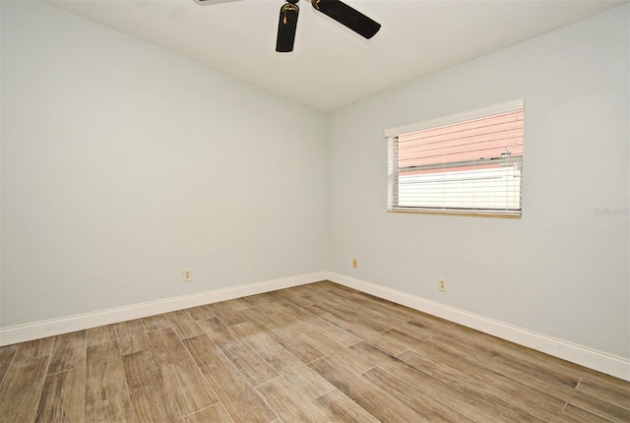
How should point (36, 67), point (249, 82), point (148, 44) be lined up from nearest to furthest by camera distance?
point (36, 67) → point (148, 44) → point (249, 82)

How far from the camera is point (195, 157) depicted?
2.80m

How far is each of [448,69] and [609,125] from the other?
1307 millimetres

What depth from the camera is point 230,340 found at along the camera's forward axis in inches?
84.1

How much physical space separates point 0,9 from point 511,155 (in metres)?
3.98

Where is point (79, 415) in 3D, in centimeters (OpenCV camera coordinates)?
(-118, 102, 136)

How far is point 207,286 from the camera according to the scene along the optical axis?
2895 millimetres

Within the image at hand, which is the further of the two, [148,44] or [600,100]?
[148,44]

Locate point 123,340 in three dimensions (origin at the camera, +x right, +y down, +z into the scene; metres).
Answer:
(-1.47, 0.99, 2.09)

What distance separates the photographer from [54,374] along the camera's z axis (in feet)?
5.52

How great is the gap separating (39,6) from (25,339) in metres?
2.52

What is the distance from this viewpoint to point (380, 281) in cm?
320

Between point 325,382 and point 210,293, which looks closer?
point 325,382

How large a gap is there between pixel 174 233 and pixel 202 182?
1.91 feet

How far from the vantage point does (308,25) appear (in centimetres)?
210

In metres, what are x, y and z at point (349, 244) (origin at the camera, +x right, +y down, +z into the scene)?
(0.46, 0.44, 3.62)

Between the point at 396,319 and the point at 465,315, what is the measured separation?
601mm

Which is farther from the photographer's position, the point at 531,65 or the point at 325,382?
the point at 531,65

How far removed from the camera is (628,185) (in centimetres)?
172

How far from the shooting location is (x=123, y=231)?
242 centimetres

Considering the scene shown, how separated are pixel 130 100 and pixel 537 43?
338cm

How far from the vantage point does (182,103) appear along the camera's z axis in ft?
8.95

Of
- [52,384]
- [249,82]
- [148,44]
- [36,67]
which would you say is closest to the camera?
[52,384]
